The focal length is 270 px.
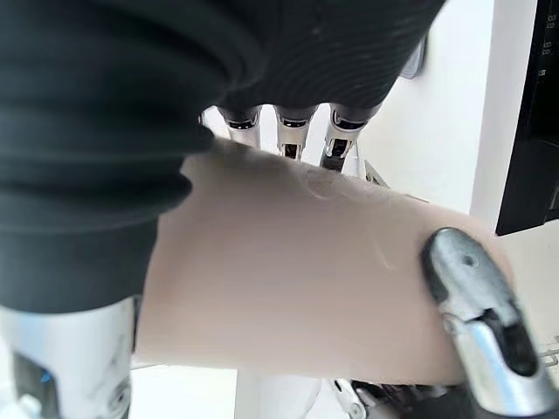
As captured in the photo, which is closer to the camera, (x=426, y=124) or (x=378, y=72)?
(x=378, y=72)

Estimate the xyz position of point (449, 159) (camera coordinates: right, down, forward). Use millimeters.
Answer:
(249, -89, 373)

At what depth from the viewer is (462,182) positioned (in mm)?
356

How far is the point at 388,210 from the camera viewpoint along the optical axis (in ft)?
0.372

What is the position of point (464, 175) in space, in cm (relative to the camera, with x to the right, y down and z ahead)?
(25.0, -6.3, 34.7)

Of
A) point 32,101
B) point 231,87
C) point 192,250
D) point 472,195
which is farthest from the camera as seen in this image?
point 472,195

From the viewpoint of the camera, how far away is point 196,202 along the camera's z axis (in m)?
0.092

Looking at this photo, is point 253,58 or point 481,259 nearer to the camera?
point 253,58

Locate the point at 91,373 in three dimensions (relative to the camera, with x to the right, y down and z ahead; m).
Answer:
(-0.040, 0.034, 0.063)

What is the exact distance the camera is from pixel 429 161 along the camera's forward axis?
431 mm

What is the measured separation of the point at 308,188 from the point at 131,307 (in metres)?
0.071

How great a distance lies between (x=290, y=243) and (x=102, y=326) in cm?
5.9

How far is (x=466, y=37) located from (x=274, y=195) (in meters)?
0.330

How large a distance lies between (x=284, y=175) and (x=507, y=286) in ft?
0.303

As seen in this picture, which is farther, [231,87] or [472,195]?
[472,195]

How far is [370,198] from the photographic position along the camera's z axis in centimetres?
11.3

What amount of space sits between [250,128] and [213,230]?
5.3cm

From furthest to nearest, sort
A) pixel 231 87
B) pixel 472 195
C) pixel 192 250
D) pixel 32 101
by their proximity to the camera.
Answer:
pixel 472 195, pixel 192 250, pixel 231 87, pixel 32 101

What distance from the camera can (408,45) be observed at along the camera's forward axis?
0.064 meters

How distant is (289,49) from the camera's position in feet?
0.202

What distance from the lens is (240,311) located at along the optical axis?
8.8 cm

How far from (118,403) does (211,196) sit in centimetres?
6.3

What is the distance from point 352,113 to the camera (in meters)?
0.099
